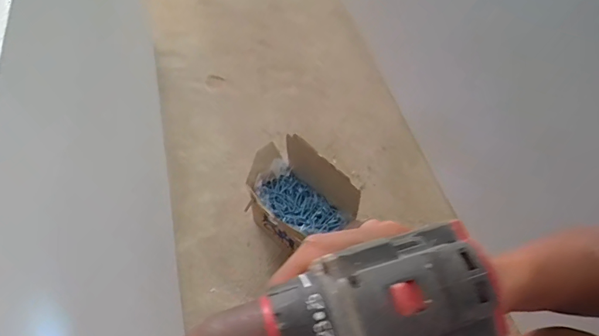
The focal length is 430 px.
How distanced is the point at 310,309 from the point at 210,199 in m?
0.73

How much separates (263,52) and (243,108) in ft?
0.74

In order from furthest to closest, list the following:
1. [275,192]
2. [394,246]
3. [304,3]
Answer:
[304,3] > [275,192] > [394,246]

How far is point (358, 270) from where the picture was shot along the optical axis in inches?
7.00

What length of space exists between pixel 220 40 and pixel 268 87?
27.9 cm

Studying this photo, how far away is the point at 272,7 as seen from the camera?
1353mm

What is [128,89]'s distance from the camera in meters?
0.89

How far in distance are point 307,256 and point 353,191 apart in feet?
1.54

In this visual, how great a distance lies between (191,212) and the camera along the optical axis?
86.2 cm

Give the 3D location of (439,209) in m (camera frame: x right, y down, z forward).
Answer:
(0.284, 0.085, 0.880)

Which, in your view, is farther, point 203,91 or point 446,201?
point 203,91

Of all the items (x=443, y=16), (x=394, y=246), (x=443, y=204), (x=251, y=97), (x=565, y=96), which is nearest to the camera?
(x=394, y=246)

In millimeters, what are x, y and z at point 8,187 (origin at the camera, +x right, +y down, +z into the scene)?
(-407, 27, 606)

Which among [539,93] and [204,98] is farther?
[204,98]

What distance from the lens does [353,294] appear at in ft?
0.56

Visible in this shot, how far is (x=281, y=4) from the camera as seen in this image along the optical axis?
1.32 m

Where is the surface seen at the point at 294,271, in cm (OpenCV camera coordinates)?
(-0.2, 5.2, 21.6)

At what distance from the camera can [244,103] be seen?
3.399 ft

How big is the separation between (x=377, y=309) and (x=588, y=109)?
0.50m

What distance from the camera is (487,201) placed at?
795 mm

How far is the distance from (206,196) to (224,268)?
0.572 ft

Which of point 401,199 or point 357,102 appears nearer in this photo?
point 401,199

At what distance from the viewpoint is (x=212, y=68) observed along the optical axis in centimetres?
113.1
